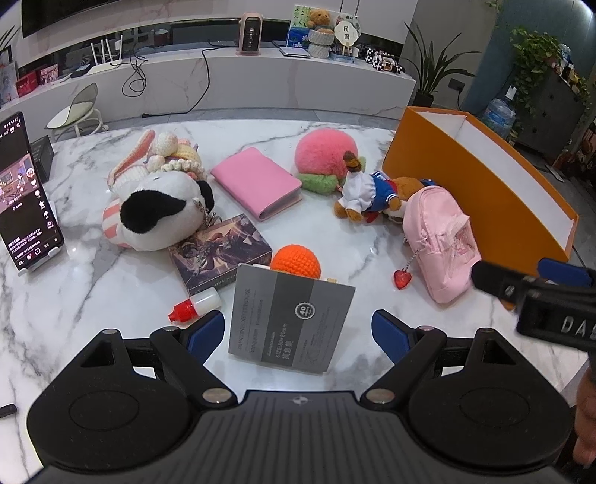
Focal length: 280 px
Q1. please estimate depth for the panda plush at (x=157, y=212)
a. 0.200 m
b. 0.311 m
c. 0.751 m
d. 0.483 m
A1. a.

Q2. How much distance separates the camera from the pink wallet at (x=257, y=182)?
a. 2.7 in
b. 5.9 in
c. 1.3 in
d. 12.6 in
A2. d.

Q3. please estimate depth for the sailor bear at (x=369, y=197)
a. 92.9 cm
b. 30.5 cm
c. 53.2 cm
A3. b.

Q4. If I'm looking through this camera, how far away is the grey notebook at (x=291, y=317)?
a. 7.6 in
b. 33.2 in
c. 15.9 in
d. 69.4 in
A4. a.

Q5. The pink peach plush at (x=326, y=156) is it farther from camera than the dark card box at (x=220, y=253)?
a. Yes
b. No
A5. a.

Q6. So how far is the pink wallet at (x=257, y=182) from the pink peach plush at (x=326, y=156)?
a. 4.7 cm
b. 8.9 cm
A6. b.

